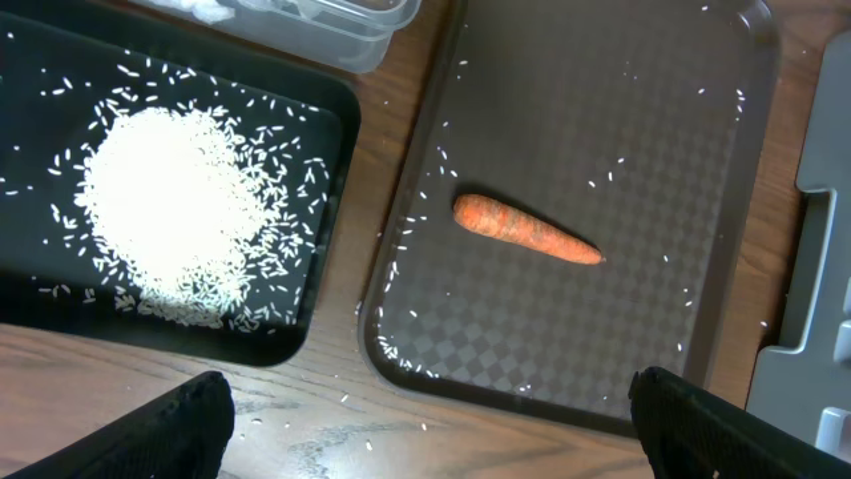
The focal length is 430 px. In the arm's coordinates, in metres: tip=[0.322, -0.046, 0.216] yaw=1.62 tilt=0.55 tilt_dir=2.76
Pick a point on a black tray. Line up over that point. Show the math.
Black tray: at (75, 35)
Where the gripper would land: (350, 298)
Offset right in the picture ≈ -0.178 m
Offset up in the picture ≈ 0.171 m
Picture right, in the arm's axes = (cos(yaw), sin(yaw)) = (cos(1.62), sin(1.62)) = (-0.049, 0.999)
Picture up, in the arm's axes = (-sin(yaw), cos(yaw)) = (-0.999, -0.049)
Move = offset right * picture right + offset up * picture up = -0.178 * (-0.049, 0.999) + 0.171 * (-0.999, -0.049) = (-0.162, -0.186) m
New position = tip + move = (0.322, -0.046) + (-0.162, -0.186) = (0.160, -0.232) m
Length of the move = sqrt((-0.162)^2 + (-0.186)^2) = 0.247 m
Lined up already (within 0.02 m)? 0.247 >= 0.02, so no
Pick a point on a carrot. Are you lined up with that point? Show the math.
Carrot: at (486, 217)
Where the gripper would land: (350, 298)
Offset right in the picture ≈ 0.092 m
Offset up in the picture ≈ 0.059 m
Picture right, in the arm's axes = (cos(yaw), sin(yaw)) = (cos(1.62), sin(1.62)) = (-0.049, 0.999)
Picture up, in the arm's axes = (-sin(yaw), cos(yaw)) = (-0.999, -0.049)
Move = offset right * picture right + offset up * picture up = 0.092 * (-0.049, 0.999) + 0.059 * (-0.999, -0.049) = (-0.063, 0.089) m
New position = tip + move = (0.322, -0.046) + (-0.063, 0.089) = (0.259, 0.043) m
Length of the move = sqrt((-0.063)^2 + 0.089^2) = 0.109 m
Lined up (within 0.02 m)? 0.109 >= 0.02, so no
